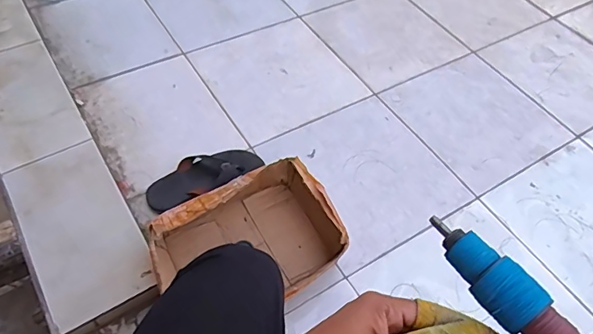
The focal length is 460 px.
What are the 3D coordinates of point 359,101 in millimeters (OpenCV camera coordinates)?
(177, -183, 1275)

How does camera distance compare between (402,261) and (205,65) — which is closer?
(402,261)

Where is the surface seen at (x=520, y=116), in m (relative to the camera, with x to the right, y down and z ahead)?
(0.634, -0.143, 1.293)

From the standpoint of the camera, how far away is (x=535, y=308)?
353mm

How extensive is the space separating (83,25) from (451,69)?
1.12m

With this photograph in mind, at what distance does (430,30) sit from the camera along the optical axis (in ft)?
4.91

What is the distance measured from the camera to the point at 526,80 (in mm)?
1378

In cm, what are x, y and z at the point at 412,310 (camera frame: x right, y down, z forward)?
(9.4, 11.8, 37.3)

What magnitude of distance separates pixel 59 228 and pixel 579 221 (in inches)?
46.01

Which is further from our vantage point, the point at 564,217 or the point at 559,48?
the point at 559,48

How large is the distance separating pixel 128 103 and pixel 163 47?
0.23 meters

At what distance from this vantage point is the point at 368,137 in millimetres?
1191

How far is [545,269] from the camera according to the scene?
101.4 centimetres

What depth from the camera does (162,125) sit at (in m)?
1.17

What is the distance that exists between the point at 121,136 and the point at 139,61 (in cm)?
26.5

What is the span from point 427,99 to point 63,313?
1.02 m

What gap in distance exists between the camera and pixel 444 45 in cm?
145.5

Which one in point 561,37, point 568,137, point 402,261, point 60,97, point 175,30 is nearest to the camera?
point 402,261

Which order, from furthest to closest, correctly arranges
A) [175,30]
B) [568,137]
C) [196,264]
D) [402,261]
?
[175,30] → [568,137] → [402,261] → [196,264]

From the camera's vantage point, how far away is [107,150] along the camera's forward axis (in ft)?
3.67

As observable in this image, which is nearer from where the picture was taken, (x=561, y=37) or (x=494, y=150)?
(x=494, y=150)

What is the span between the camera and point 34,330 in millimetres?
1007

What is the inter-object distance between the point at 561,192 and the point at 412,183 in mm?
383
